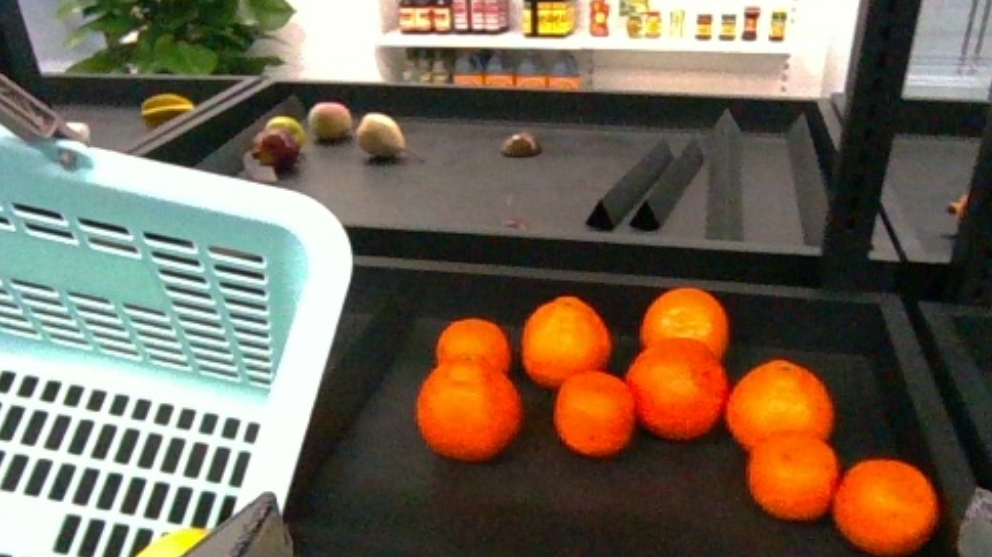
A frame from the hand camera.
the basket @ (109, 322) horizontal side vs hand	left
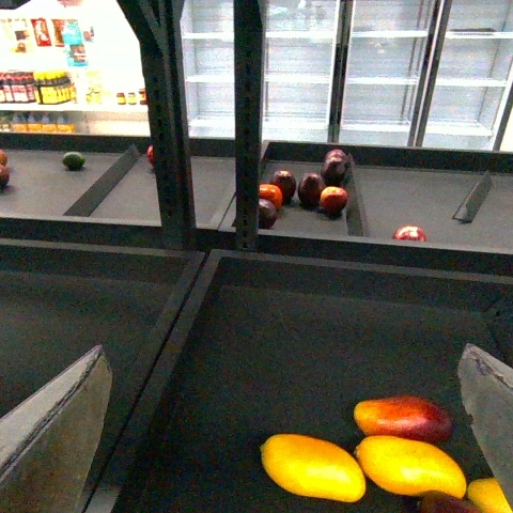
the small yellow fruit @ (311, 467) horizontal side vs hand	right
